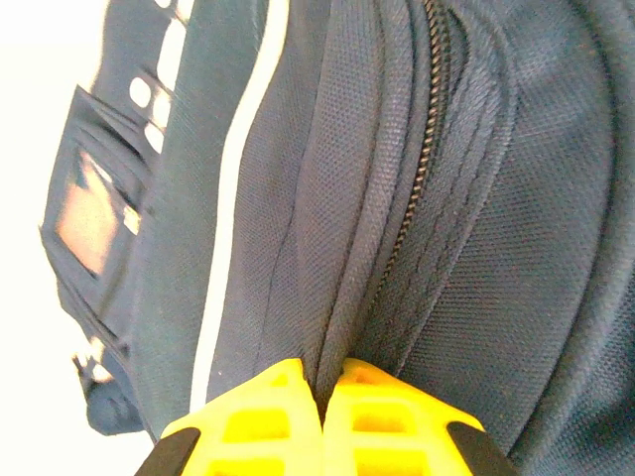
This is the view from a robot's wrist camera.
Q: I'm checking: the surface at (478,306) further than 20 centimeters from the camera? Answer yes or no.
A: No
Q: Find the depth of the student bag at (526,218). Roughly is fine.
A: 8 centimeters, roughly.
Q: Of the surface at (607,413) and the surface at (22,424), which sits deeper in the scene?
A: The surface at (22,424).
